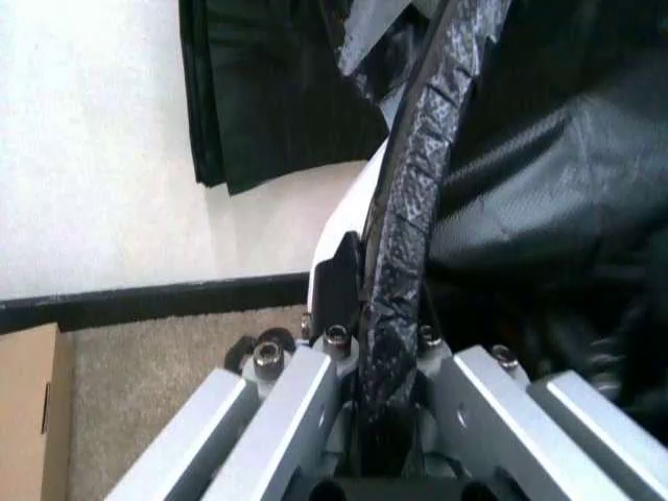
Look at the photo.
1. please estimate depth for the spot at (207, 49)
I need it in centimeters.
31.8 cm
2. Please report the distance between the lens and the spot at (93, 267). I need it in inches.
17.9 in
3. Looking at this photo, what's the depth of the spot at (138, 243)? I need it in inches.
18.0 in
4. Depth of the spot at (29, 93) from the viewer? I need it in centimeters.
34.0 cm
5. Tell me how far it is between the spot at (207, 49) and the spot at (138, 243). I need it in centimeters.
24.3 cm
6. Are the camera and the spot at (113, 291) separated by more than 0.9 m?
nope
